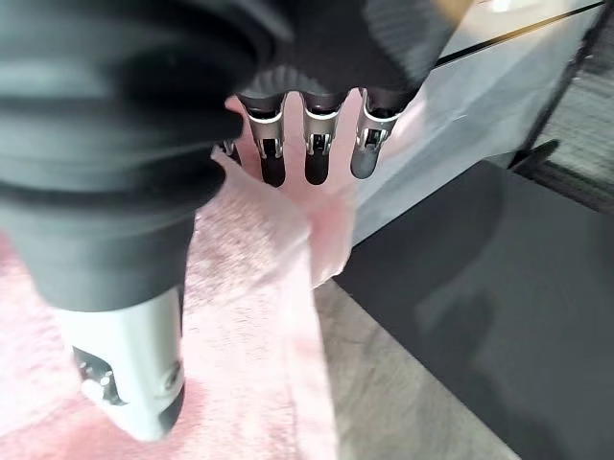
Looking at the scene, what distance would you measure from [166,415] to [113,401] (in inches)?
0.66

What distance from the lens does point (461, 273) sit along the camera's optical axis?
37.0cm

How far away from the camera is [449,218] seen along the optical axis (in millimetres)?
435

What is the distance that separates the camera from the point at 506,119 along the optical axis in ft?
1.60

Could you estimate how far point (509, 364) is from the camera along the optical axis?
299 millimetres

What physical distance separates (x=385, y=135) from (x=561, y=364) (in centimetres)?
32.6

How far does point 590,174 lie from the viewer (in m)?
0.64

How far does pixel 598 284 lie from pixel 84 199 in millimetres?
514

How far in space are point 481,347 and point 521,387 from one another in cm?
4.6

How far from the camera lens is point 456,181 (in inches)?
19.22

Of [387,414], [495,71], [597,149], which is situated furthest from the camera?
[597,149]

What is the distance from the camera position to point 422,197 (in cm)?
46.5

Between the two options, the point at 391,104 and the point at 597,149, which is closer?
the point at 391,104

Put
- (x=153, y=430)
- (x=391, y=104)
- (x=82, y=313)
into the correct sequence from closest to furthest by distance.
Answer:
1. (x=82, y=313)
2. (x=153, y=430)
3. (x=391, y=104)

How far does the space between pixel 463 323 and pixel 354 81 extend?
0.32 m

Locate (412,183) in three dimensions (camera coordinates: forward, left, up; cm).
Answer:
(42.2, -16.8, 8.3)

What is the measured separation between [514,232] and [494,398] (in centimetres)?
24.1

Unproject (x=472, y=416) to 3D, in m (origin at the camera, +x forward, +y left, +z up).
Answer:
(0.270, -0.162, -0.155)

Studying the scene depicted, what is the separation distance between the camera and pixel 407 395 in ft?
0.92

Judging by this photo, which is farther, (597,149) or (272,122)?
(597,149)

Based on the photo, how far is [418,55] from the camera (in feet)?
0.27

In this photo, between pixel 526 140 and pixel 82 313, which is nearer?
pixel 82 313

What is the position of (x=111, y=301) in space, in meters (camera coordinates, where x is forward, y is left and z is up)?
(0.060, 0.036, -0.012)
